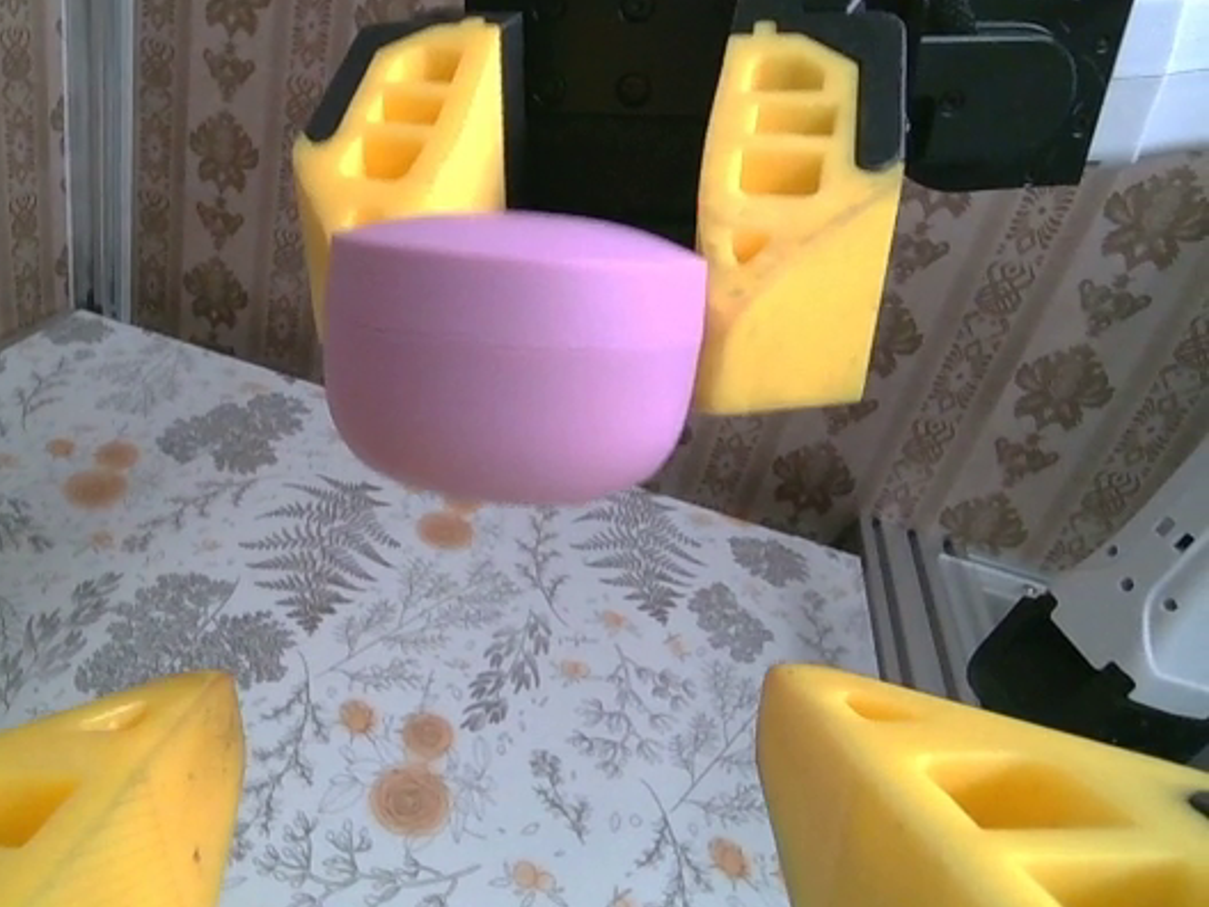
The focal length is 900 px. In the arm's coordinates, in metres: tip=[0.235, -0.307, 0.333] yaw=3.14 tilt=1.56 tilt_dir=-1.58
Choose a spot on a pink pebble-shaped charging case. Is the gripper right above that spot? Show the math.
Pink pebble-shaped charging case: pixel (514, 351)
Spot straight below the gripper: (501, 708)
Error right in the image ≈ -0.006 m
Error up in the image ≈ 0.000 m
Image right, in the arm's axes = (cos(yaw), sin(yaw)) = (cos(3.14), sin(3.14)) = (-1.000, 0.002)
Image up, in the arm's axes = (-sin(yaw), cos(yaw)) = (-0.002, -1.000)
Move = error right × image right + error up × image up = -0.006 × (-1.000, 0.002) + 0.000 × (-0.002, -1.000) = (0.006, 0.000) m
New position = tip + move = (0.235, -0.307) + (0.006, 0.000) = (0.241, -0.307) m
Distance to move = √(0.006² + 0.000²) = 0.006 m
Lined up (within 0.02 m)? 0.006 < 0.02, so yes
